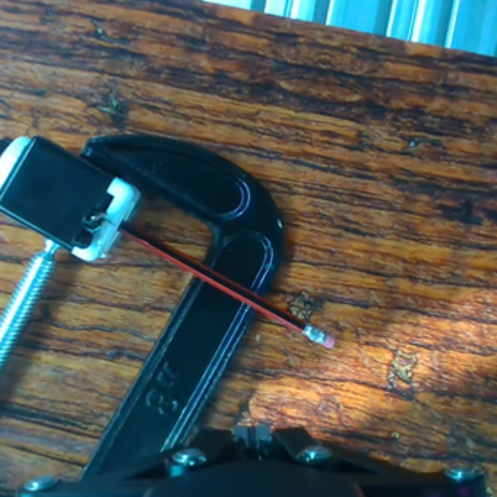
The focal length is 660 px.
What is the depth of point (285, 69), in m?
0.419
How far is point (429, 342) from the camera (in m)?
0.430
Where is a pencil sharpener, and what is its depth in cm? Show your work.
Position in the image: (72, 202)
Opposite edges: (29, 226), (72, 154)
Size in the image = sqrt((72 - 29)**2 + (226 - 154)**2) = 84 px
Physical size ~ 4.2 cm
Distance from the camera = focal length * physical size / size in the image = 660 * 4.2 / 84 = 33.0 cm
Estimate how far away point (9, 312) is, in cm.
39.5
